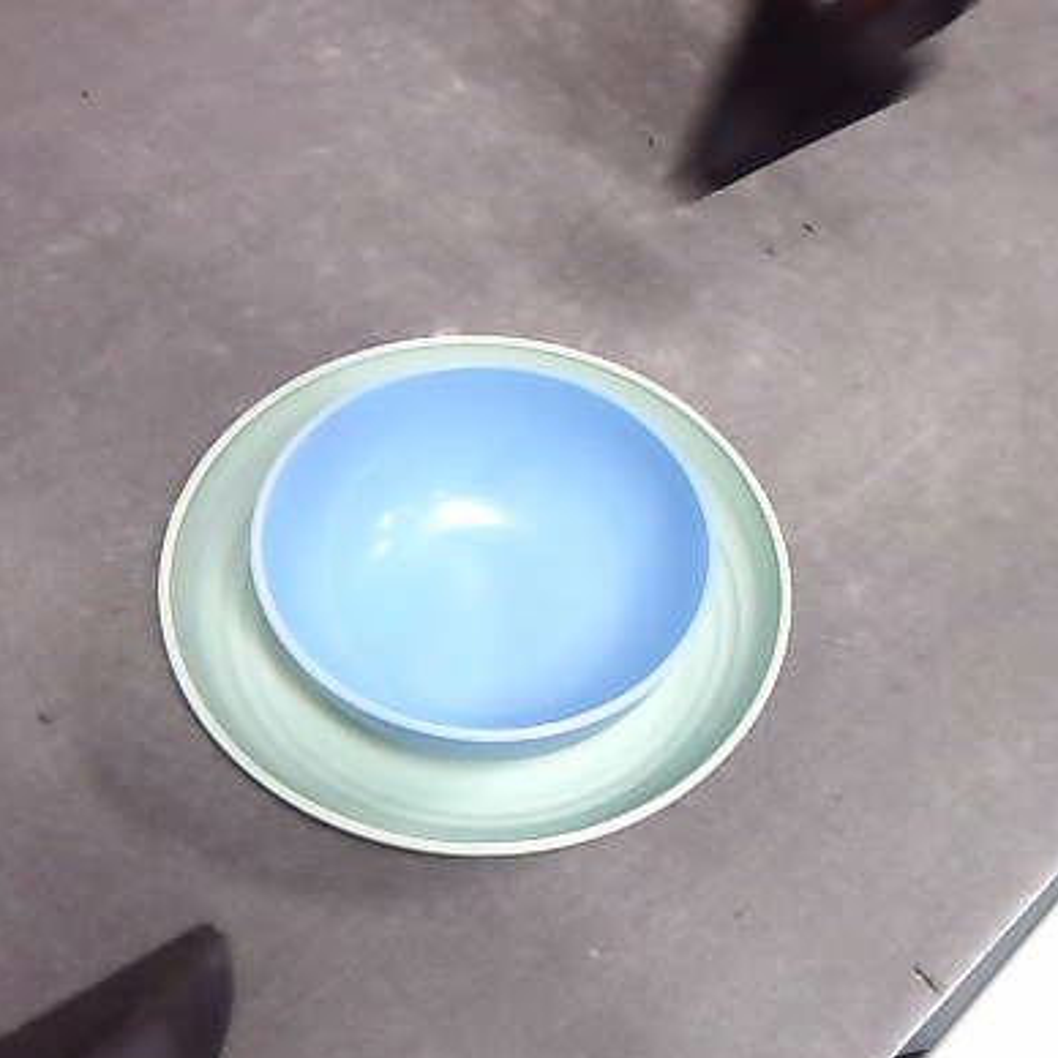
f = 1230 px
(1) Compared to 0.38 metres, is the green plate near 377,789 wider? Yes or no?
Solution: no
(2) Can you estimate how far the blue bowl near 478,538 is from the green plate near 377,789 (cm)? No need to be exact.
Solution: 10 centimetres
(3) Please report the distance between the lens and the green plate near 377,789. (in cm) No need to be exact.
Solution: 37 centimetres
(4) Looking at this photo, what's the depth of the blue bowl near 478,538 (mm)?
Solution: 426 millimetres
